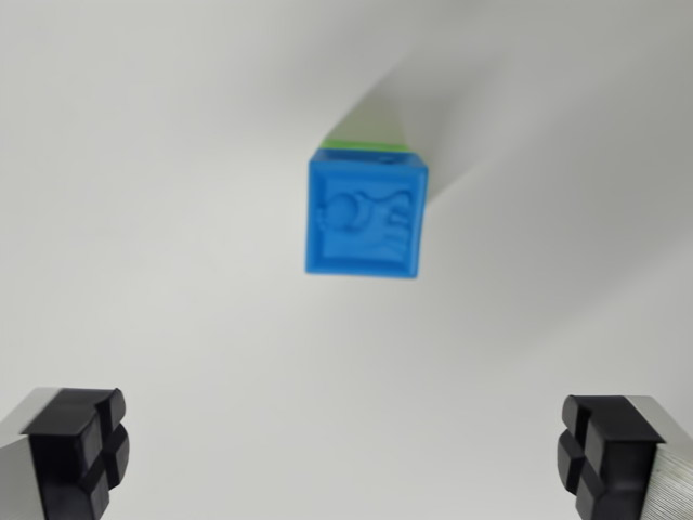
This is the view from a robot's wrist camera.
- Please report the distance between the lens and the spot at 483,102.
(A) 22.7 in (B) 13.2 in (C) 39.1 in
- B
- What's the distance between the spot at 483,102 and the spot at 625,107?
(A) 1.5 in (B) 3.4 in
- B
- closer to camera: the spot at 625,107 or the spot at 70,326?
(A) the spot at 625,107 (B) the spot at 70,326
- A
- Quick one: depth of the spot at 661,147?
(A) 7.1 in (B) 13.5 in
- B
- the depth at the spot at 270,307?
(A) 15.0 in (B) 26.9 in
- A
